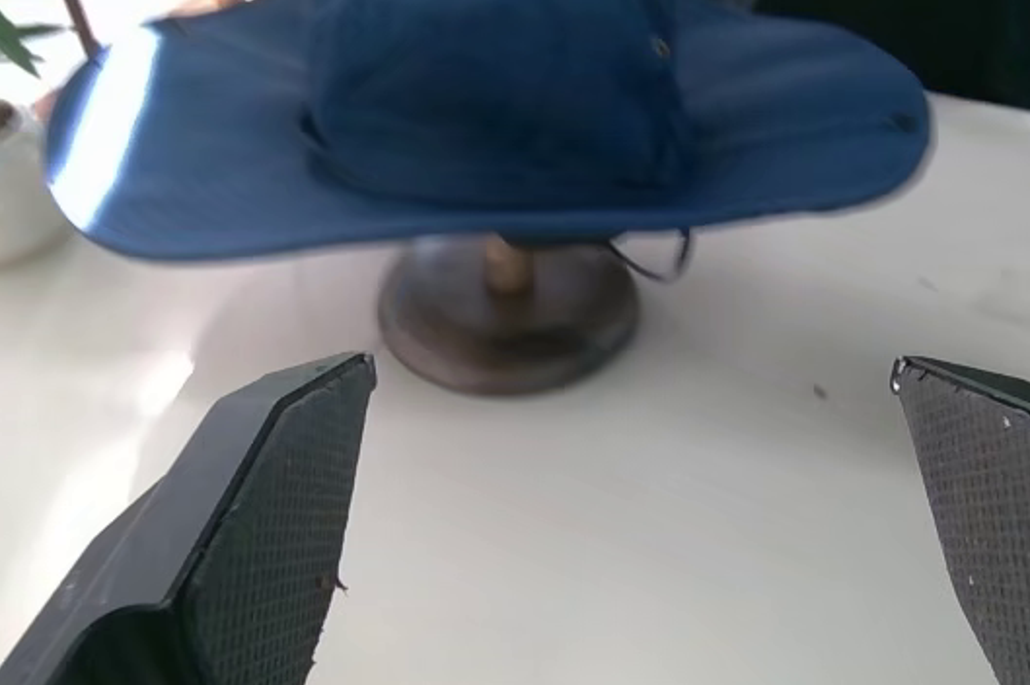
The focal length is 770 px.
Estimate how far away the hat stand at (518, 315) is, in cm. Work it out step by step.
True size ≈ 13.7 cm
Edge pixels: (378, 315), (637, 315)
Size in the image = 637 − 378 = 259 px
Distance = focal length × true size / size in the image = 770 × 13.7 / 259 = 40.7 cm
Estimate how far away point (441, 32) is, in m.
0.247
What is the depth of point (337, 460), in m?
0.089
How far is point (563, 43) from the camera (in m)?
0.255
